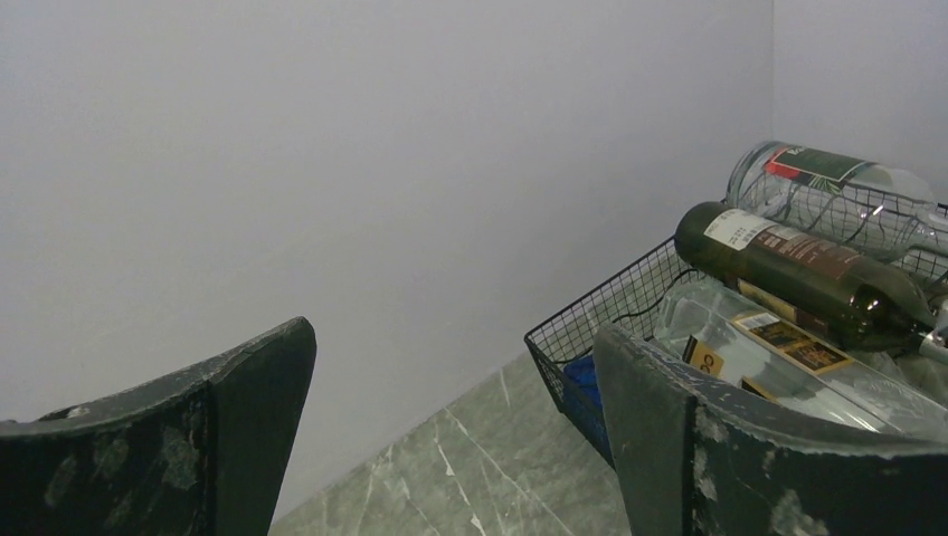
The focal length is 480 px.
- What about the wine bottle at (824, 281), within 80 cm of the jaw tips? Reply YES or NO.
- YES.
